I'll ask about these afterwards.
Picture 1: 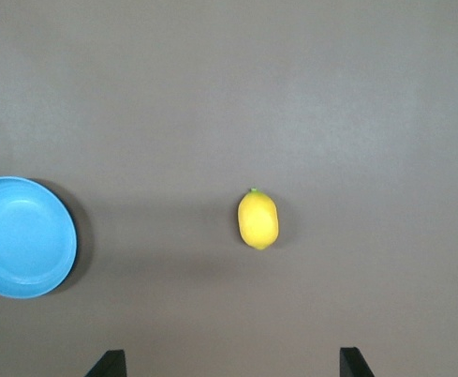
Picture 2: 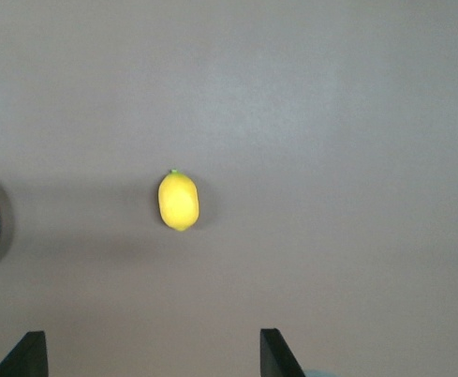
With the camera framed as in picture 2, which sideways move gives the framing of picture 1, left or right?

left

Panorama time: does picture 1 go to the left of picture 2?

yes

